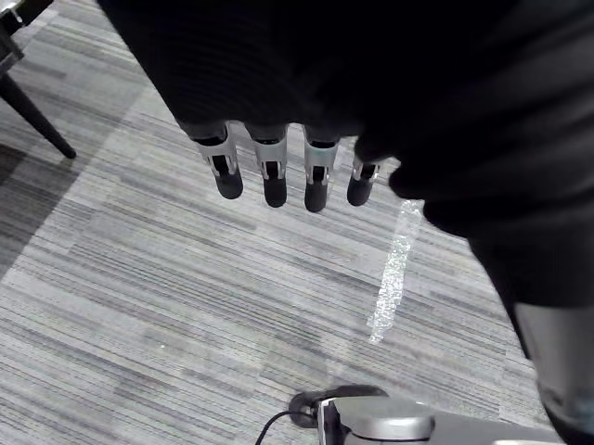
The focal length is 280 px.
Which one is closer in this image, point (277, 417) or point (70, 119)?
point (277, 417)

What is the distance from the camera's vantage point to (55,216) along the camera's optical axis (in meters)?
0.584

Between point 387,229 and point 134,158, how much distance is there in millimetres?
615

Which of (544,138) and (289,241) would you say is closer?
(544,138)

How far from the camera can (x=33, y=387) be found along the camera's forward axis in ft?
1.575

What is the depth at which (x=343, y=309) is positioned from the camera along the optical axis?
59.1 cm

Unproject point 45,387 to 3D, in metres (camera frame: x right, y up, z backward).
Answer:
(-0.467, -0.267, -0.483)

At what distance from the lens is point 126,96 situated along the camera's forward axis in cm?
70.1

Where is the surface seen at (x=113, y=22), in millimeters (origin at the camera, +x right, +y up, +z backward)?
(-46, 49, -63)

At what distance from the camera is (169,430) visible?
49.0cm

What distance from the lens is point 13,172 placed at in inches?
23.92

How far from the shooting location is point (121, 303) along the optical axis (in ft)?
1.772

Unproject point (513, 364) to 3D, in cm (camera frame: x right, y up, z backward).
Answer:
(42.0, -26.7, -58.6)

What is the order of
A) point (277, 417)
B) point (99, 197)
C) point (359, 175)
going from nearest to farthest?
point (359, 175) → point (277, 417) → point (99, 197)

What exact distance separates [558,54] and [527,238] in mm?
41

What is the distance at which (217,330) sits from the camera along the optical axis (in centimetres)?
54.8

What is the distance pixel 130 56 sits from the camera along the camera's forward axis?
0.742 meters

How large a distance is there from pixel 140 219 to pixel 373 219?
0.520 m

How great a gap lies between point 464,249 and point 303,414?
497 mm

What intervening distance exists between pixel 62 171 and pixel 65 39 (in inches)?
17.02

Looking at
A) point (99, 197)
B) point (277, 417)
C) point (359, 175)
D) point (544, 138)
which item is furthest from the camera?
point (99, 197)

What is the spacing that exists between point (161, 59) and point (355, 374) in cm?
59.2

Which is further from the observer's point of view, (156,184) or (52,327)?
(156,184)
